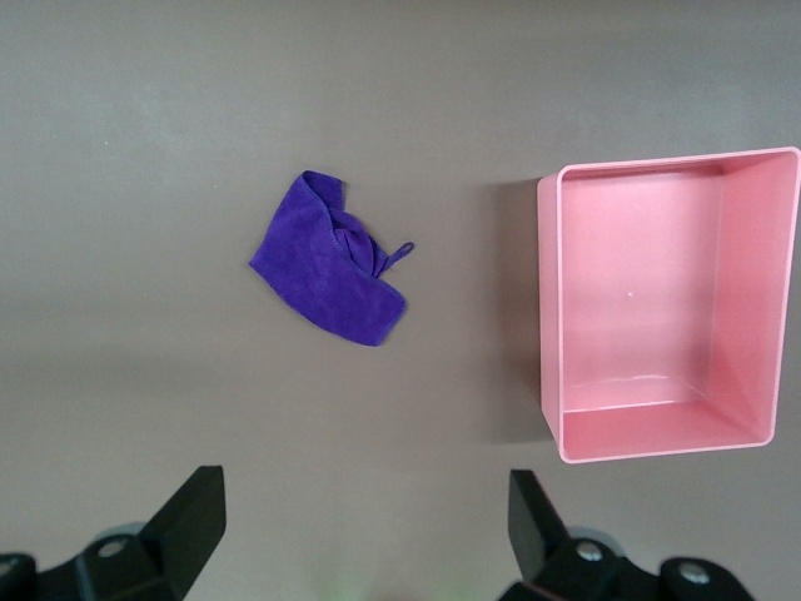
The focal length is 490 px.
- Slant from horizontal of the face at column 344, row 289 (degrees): 9 degrees
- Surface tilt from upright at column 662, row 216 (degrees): 90 degrees
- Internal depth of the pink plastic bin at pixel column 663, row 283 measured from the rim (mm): 96 millimeters
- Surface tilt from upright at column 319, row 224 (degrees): 71 degrees
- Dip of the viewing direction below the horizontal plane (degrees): 77 degrees
